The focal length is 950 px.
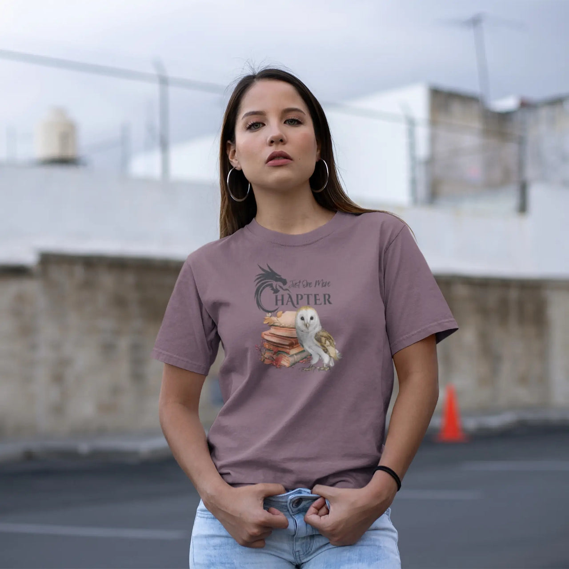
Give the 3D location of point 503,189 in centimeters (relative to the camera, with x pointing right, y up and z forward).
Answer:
(499, 216, 2161)

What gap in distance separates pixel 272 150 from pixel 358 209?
274mm

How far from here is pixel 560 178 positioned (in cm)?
2397

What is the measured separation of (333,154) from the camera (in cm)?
242

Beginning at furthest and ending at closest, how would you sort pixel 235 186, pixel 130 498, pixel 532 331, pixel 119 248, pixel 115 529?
1. pixel 532 331
2. pixel 119 248
3. pixel 130 498
4. pixel 115 529
5. pixel 235 186

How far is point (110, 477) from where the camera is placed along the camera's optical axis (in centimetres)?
1067

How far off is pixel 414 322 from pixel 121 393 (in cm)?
1242

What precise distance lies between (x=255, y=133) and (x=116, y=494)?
24.9 ft

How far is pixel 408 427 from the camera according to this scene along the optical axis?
6.88 feet

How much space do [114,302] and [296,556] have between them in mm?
12602

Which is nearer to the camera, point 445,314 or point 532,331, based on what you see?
point 445,314

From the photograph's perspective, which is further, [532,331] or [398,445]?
[532,331]

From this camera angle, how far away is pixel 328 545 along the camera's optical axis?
2.03 meters

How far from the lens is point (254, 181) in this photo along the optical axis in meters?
2.29

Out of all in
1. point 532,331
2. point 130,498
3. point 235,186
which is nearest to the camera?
point 235,186

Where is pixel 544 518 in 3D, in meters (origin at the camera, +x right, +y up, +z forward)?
(2.08, -1.87, 7.58)

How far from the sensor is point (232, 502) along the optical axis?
2020mm

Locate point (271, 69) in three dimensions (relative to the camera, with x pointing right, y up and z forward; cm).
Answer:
(-3, 53, 233)

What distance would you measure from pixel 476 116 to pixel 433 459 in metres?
15.9

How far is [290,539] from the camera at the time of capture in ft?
6.72

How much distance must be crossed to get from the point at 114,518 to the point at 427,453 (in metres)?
5.75

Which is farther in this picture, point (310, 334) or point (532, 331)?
point (532, 331)

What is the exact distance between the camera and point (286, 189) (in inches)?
90.1
